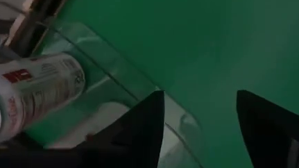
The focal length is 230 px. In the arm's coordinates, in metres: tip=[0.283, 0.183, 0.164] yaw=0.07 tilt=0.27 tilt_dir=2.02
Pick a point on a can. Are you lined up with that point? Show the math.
Can: pixel (20, 96)
Spot straight below the gripper: (200, 65)
Error right in the picture ~ -0.147 m
Error up in the picture ~ -0.017 m
Picture right, in the arm's axes = (cos(yaw), sin(yaw)) = (cos(0.07), sin(0.07)) = (0.998, 0.070)
Picture up, in the arm's axes = (-sin(yaw), cos(yaw)) = (-0.070, 0.998)
Move = error right * picture right + error up * picture up = -0.147 * (0.998, 0.070) + (-0.017) * (-0.070, 0.998) = (-0.146, -0.027) m
Goal = tip + move = (0.283, 0.183) + (-0.146, -0.027) = (0.137, 0.156) m
Length of the move = sqrt((-0.146)**2 + (-0.027)**2) = 0.148 m
Lined up (within 0.02 m)? 0.148 >= 0.02, so no
